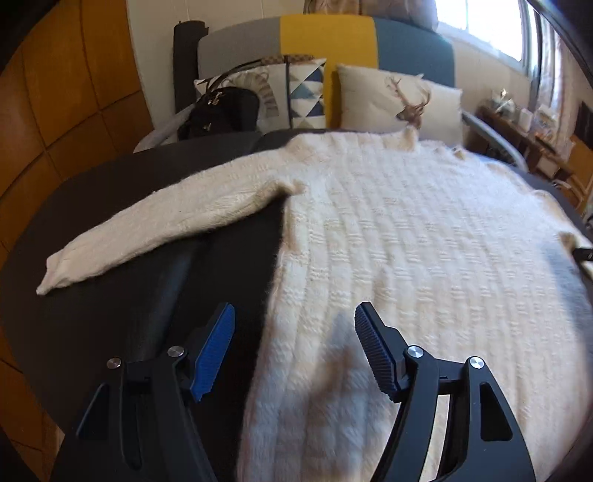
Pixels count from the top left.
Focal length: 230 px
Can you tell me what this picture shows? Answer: A cream knitted sweater is spread out on a black surface in front of two gripper jaws, with cushions, a black bag and a window in the background.
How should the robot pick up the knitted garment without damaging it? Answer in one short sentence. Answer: Pinch a fold of the fabric gently and lift slowly so the knit doesn't snag or stretch.
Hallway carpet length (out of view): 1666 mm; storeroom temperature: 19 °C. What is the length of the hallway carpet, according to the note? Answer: 1666 mm
Any idea how far point (206, 88) is from the cream sweater near (408, 241) (cm)? No need to be exact. Say it as you would aloud. Answer: eighty-seven centimetres
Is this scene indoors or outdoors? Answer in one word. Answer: Indoors
